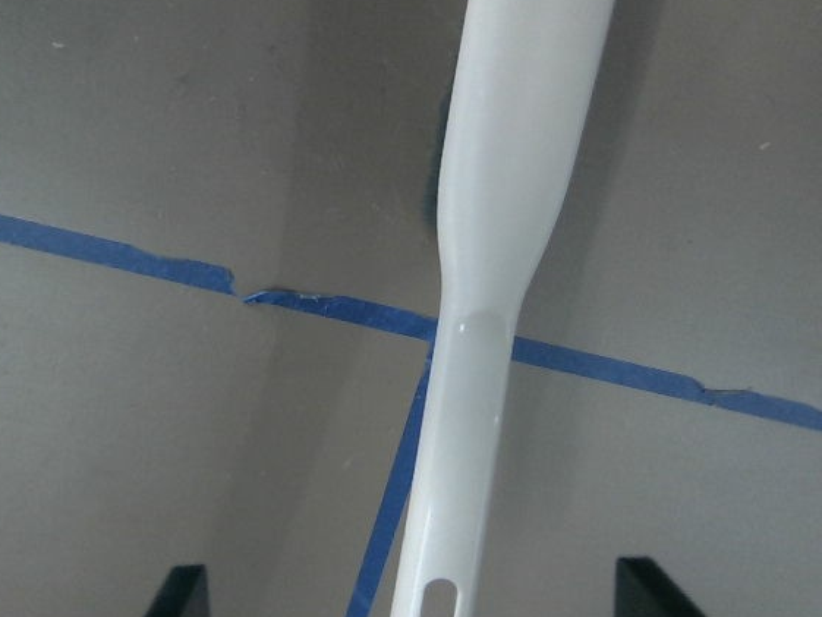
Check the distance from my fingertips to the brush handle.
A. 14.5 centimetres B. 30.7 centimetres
A. 14.5 centimetres
